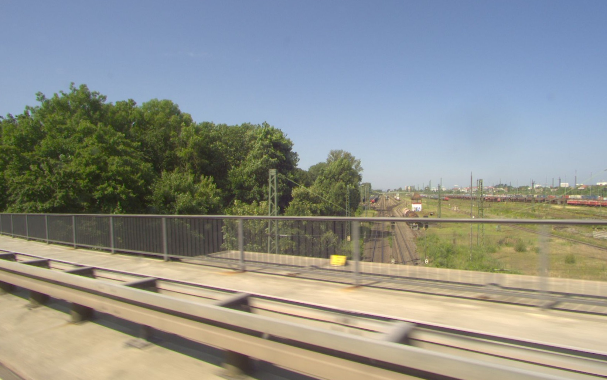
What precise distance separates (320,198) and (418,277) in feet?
48.7

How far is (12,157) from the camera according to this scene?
30.3 meters

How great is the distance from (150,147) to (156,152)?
3.36ft

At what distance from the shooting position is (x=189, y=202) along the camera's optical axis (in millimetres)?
39385

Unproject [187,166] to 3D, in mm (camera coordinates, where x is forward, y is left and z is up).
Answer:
(58746, 18469, 3553)

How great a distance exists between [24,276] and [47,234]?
373 inches

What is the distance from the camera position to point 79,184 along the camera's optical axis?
28.6 metres

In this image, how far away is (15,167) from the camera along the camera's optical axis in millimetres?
30061

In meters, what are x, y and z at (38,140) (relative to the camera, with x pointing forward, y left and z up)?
(33.92, 23.80, 4.25)

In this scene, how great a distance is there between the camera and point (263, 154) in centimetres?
6116

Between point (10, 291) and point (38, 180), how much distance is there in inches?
1073

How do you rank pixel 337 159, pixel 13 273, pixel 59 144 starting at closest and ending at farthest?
pixel 13 273, pixel 59 144, pixel 337 159

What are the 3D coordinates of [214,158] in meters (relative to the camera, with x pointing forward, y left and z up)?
(63.28, 15.26, 5.11)

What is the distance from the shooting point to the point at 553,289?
31.1 meters

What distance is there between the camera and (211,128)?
65.4 meters

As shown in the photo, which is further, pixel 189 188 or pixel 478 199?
pixel 478 199

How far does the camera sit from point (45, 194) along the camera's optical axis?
92.6 feet

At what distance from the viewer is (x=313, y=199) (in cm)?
4543

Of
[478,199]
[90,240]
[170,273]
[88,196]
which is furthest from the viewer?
[478,199]

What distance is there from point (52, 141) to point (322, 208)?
2707 centimetres

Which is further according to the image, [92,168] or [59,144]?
[59,144]

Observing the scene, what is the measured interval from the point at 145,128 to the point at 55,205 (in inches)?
1336

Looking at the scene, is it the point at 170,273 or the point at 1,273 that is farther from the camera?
the point at 170,273
